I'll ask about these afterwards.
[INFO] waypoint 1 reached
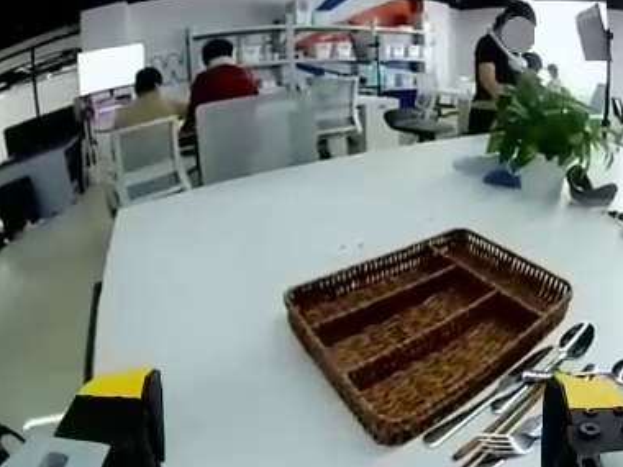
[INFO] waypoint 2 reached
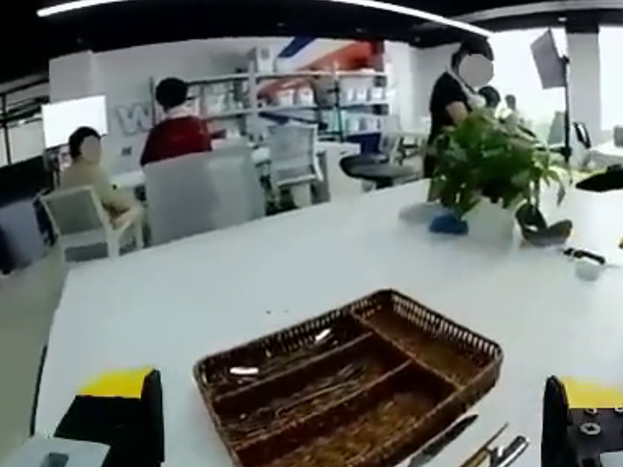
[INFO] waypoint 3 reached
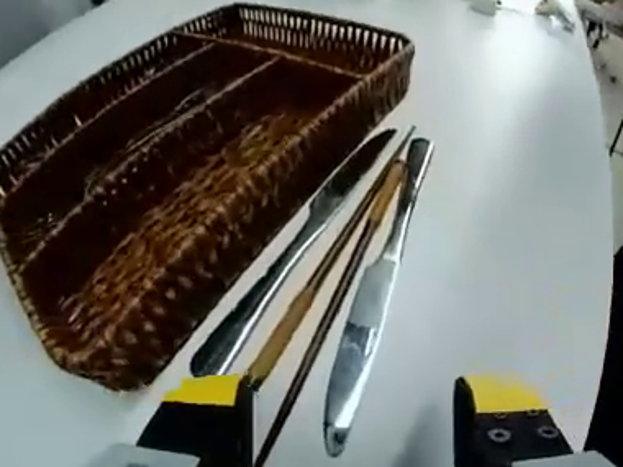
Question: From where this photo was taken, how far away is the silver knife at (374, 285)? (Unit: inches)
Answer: 7.3 inches.

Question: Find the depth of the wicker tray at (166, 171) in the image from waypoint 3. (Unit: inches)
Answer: 8.5 inches.

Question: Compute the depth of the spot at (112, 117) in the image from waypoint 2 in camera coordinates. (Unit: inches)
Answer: 185.1 inches.

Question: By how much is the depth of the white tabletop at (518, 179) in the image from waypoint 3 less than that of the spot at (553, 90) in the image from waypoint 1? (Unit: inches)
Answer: 18.1 inches.

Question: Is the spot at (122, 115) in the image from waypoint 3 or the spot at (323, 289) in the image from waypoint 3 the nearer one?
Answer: The spot at (323, 289) in the image from waypoint 3.

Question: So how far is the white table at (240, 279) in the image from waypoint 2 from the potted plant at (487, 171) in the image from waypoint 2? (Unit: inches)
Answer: 24.8 inches.

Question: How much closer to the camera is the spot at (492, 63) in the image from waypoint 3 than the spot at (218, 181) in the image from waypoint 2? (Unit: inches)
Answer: 36.3 inches.

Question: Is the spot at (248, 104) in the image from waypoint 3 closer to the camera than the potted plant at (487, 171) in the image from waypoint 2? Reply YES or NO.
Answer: YES.

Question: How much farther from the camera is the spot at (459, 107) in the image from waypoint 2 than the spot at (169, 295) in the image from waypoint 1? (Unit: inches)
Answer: 34.9 inches.

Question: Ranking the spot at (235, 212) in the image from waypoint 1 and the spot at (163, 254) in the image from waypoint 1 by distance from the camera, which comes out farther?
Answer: The spot at (235, 212) in the image from waypoint 1.

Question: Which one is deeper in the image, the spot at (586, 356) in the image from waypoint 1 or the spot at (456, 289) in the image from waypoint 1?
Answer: The spot at (456, 289) in the image from waypoint 1.

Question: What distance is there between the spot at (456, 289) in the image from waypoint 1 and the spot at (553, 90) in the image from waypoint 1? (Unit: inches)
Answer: 25.6 inches.

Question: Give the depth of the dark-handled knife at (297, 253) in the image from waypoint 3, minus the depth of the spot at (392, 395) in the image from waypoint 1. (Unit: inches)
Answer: -5.8 inches.

